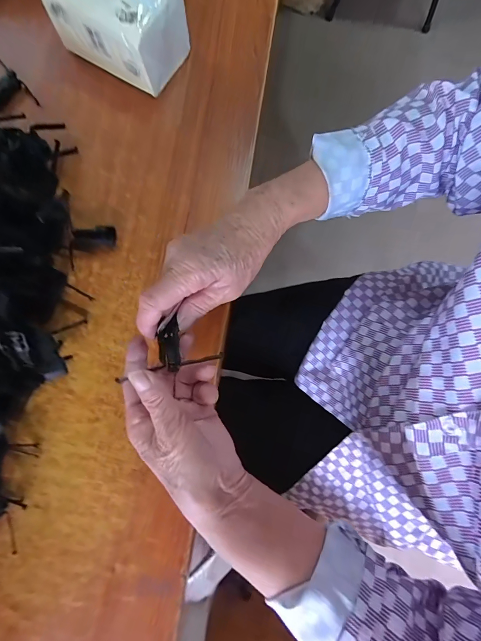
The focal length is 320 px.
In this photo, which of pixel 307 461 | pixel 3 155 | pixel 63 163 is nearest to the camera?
pixel 3 155

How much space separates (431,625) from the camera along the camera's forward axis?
0.746ft

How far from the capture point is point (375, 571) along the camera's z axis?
238mm

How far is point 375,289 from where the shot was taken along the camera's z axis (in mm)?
422

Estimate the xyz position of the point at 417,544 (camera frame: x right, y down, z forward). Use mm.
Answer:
(195, 248, 347)

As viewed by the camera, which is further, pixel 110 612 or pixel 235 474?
pixel 110 612

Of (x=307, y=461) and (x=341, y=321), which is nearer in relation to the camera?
(x=341, y=321)

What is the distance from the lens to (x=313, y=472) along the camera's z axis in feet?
1.31

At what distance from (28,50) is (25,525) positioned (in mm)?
551

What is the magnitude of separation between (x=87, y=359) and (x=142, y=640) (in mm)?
268

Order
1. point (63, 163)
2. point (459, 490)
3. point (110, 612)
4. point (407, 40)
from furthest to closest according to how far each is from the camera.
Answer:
point (407, 40) > point (63, 163) > point (110, 612) > point (459, 490)

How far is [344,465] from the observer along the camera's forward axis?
0.38 m

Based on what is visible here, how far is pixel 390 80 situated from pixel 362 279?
1386 millimetres

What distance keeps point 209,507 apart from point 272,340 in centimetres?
33.9

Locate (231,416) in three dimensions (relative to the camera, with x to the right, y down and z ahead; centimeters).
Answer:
(-1.6, 15.9, 52.1)

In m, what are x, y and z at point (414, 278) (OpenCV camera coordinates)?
(0.227, -0.053, 0.417)

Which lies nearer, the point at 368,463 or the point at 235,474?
the point at 235,474

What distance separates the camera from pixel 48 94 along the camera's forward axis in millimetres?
403

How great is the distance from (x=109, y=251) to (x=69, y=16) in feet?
0.84

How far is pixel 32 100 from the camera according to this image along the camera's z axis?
1.305 feet

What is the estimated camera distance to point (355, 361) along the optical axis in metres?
0.39

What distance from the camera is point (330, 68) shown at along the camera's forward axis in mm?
1325

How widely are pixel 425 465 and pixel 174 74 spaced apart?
513 millimetres
